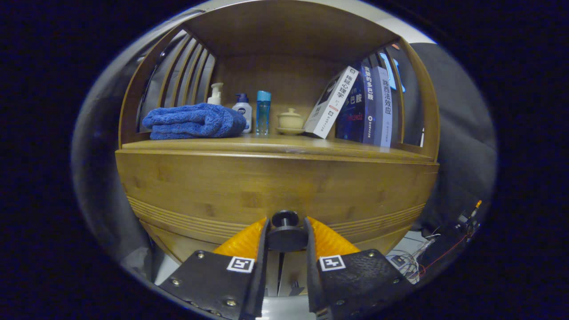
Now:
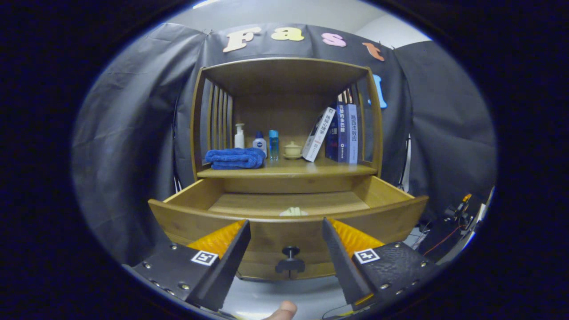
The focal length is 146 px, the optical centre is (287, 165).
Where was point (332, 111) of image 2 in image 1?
[355, 72]
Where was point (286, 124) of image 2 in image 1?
[285, 92]
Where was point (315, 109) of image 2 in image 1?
[328, 76]
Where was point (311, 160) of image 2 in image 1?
[321, 135]
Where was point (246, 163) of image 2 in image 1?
[201, 125]
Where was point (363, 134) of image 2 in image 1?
[402, 105]
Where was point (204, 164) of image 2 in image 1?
[141, 133]
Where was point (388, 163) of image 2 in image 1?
hidden
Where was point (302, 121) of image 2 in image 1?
[309, 90]
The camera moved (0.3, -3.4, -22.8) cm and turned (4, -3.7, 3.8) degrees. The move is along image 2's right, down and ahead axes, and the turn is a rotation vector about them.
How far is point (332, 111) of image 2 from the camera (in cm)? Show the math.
In image 1: (355, 72)
Lens distortion: too large to triangulate
Estimated depth ≈ 50.9 cm
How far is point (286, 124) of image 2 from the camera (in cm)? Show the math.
In image 1: (285, 92)
Lens distortion: too large to triangulate
Estimated depth ≈ 68.7 cm
